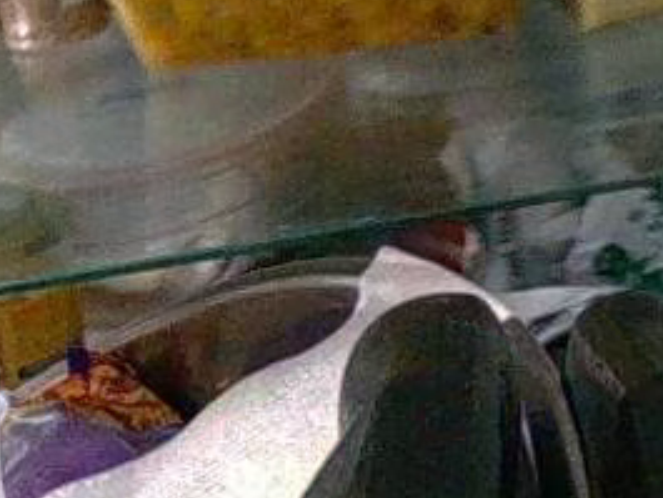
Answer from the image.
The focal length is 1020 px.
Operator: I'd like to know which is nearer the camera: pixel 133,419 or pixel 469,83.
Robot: pixel 133,419
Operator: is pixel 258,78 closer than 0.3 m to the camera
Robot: no
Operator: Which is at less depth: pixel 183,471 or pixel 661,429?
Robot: pixel 661,429
